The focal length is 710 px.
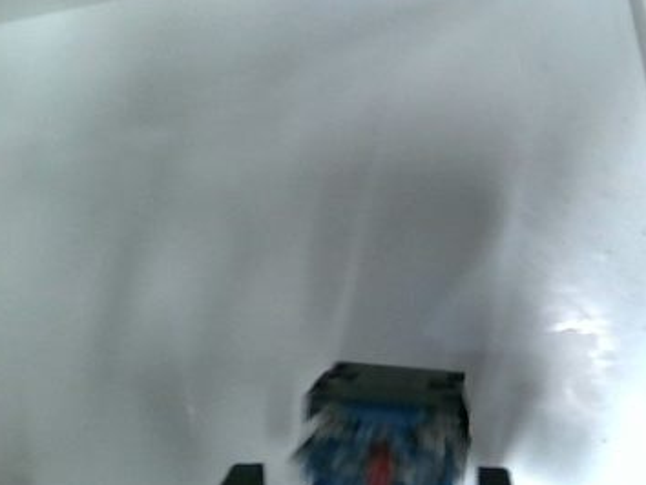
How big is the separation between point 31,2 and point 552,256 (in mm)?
171

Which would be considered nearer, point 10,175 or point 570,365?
point 570,365

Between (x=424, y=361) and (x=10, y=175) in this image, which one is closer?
(x=424, y=361)

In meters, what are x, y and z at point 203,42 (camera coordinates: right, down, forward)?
(-0.036, -0.061, 0.222)

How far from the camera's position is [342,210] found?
0.699 ft

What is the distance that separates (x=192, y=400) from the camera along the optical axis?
0.22 metres

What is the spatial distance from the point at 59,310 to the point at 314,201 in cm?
8.5

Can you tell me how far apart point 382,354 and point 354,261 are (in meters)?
0.03

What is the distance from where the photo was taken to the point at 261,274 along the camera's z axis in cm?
21.6

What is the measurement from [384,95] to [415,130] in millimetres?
14

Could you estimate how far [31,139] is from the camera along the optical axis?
23.1cm

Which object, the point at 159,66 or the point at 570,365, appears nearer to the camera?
the point at 570,365

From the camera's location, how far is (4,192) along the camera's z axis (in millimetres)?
232

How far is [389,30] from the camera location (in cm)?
21.3

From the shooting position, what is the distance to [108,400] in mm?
223

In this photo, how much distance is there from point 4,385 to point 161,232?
67 millimetres

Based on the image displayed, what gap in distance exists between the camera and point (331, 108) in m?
0.21

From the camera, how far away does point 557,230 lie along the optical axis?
203 millimetres

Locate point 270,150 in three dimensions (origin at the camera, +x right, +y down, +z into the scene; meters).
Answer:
(-0.015, -0.028, 0.217)

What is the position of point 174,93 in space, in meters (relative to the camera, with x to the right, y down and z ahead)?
(-0.044, -0.045, 0.223)

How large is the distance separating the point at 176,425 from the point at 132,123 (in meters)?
0.09
